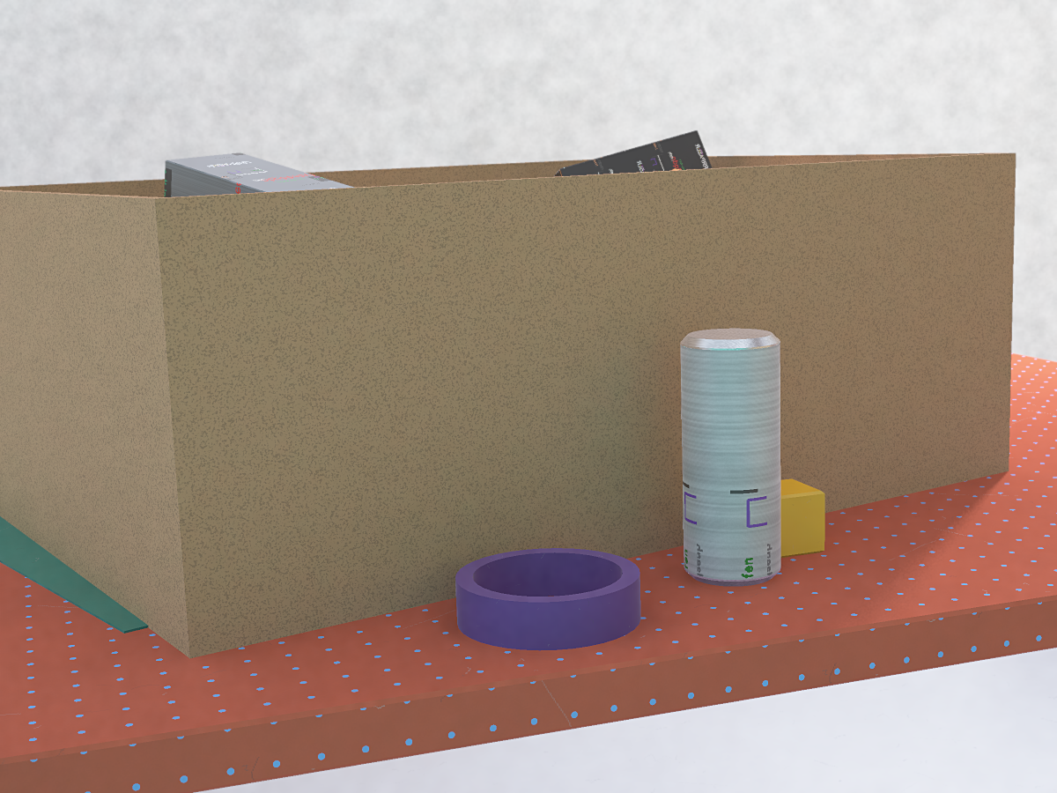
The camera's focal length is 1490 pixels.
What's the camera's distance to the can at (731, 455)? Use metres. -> Approximately 0.784 metres
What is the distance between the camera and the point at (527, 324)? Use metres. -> Approximately 0.801 metres
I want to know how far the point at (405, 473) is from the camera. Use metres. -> Approximately 0.771 metres
